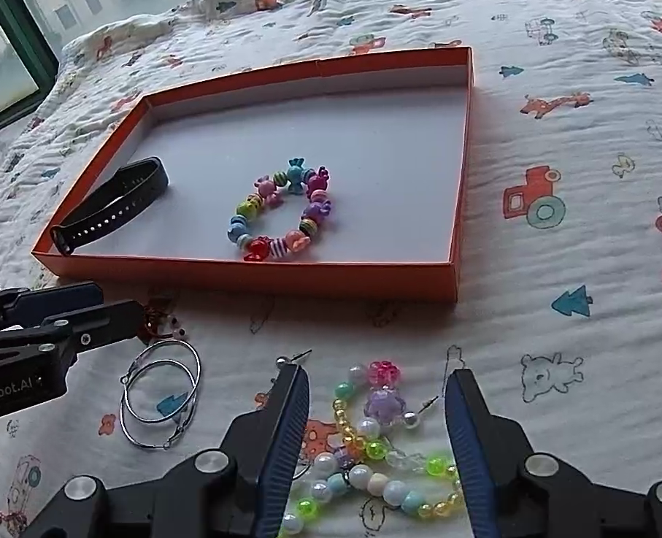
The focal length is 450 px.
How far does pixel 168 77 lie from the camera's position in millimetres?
457

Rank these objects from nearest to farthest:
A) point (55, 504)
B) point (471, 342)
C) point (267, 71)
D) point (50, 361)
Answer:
point (55, 504), point (50, 361), point (471, 342), point (267, 71)

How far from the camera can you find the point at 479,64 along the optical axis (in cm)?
30.6

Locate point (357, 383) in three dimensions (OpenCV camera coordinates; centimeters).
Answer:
(1.1, 4.8, 18.5)

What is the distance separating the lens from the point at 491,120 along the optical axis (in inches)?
10.41

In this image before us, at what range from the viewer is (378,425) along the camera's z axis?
0.552ft

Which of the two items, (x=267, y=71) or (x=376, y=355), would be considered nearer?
(x=376, y=355)

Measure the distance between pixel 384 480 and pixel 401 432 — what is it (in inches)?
0.88

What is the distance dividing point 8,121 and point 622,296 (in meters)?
1.057

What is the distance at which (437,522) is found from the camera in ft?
0.467

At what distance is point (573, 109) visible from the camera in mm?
249

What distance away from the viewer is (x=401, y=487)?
14.9cm

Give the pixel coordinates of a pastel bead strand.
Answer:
(372, 452)

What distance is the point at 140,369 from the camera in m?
0.228

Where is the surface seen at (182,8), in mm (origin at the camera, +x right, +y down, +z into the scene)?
(-223, -369, 541)

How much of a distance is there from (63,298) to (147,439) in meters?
0.091

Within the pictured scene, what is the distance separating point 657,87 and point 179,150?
0.378 m

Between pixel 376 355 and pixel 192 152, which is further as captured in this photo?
pixel 192 152
